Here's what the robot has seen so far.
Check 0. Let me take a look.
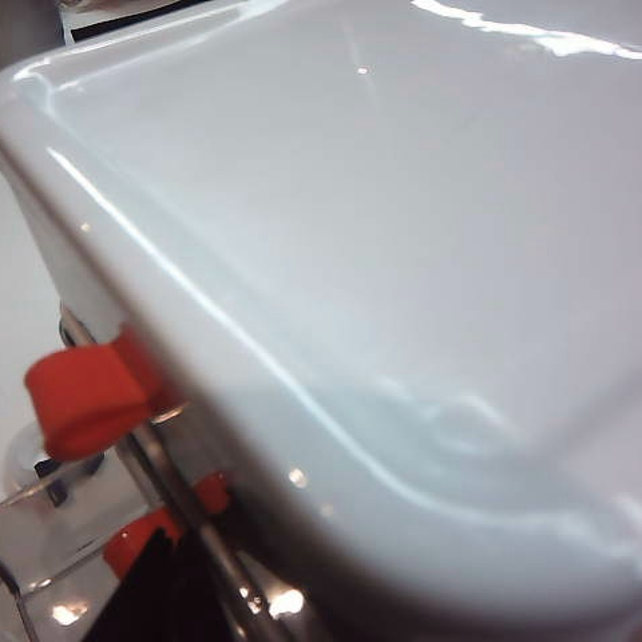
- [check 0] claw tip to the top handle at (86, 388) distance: 3.1 cm
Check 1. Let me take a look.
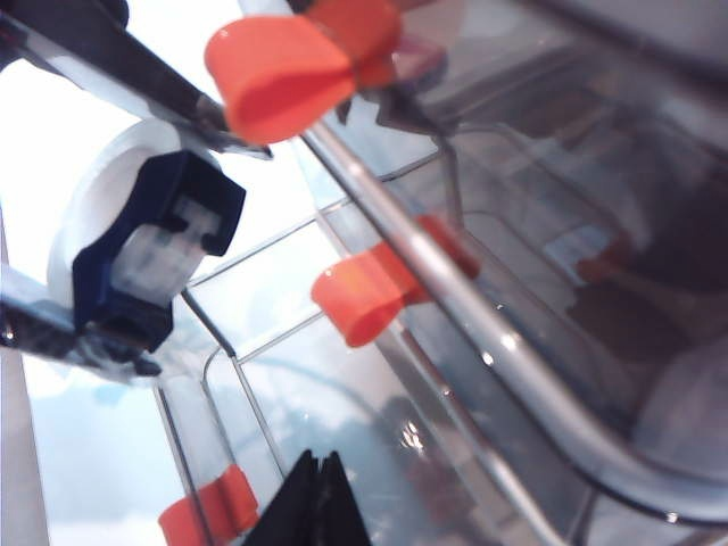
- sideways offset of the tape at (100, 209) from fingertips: Left 4.8 cm
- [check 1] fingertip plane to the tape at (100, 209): 3.5 cm
